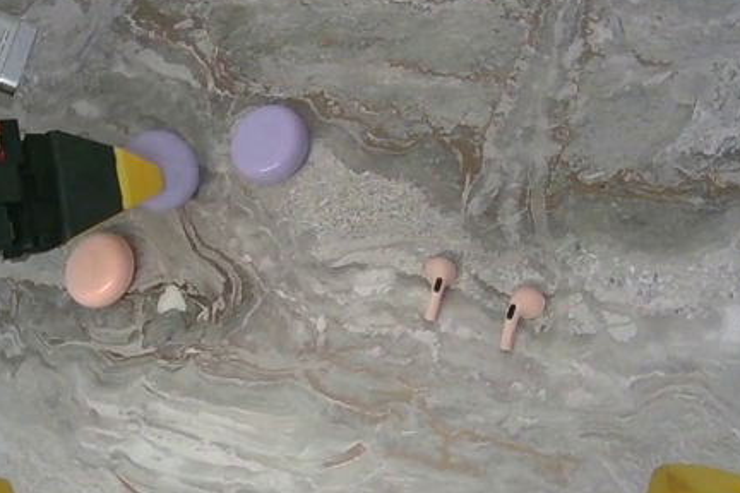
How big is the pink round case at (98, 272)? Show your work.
Real size ~ 5.0 cm
Edge pixels: (87, 307), (112, 232)
Size in the image = sqrt((112 - 87)**2 + (307 - 232)**2) = 79 px
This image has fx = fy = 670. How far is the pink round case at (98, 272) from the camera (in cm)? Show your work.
Depth = focal length * real size / size in the image = 670 * 5.0 / 79 = 42.4 cm
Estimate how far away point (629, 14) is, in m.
0.347
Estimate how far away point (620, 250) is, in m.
0.317
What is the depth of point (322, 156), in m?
0.401
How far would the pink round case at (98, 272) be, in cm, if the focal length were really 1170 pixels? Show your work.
Depth = focal length * real size / size in the image = 1170 * 5.0 / 79 = 74.1 cm
